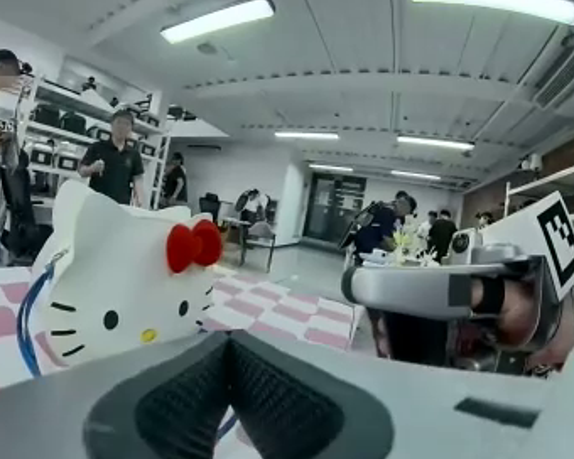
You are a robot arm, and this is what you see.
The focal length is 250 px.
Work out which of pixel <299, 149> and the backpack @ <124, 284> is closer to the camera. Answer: the backpack @ <124, 284>
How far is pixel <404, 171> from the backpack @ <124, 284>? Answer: approx. 6.03 meters
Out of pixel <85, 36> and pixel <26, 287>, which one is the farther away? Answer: pixel <85, 36>
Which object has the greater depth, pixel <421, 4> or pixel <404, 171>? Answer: pixel <404, 171>
